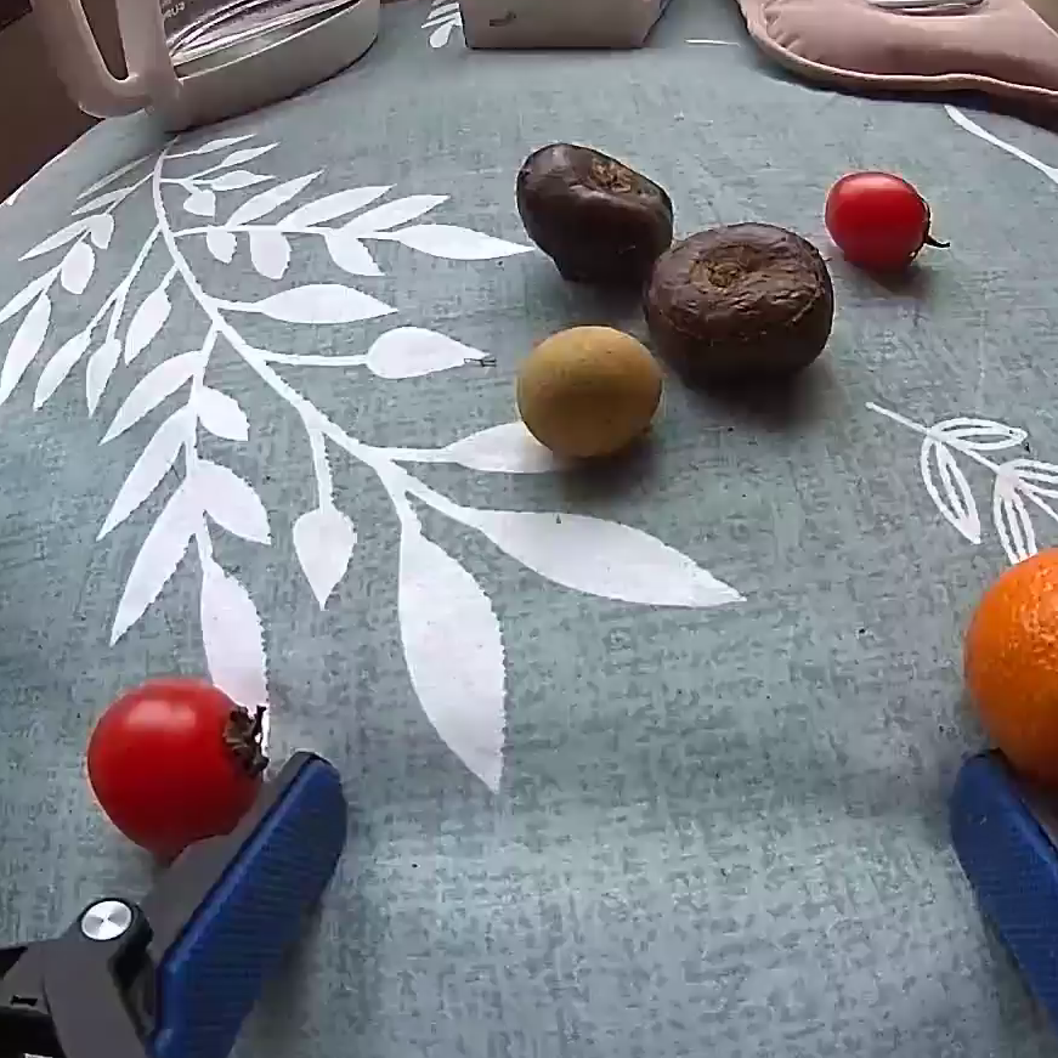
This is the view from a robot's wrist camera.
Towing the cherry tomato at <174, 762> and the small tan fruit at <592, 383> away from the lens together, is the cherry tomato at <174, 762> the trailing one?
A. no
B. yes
B
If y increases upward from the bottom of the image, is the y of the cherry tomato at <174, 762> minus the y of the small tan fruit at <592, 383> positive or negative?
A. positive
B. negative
B
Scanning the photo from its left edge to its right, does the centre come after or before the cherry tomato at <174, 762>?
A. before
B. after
B
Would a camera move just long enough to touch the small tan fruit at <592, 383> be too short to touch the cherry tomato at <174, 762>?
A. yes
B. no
B
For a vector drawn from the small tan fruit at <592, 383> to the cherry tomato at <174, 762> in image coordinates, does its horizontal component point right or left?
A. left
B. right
A
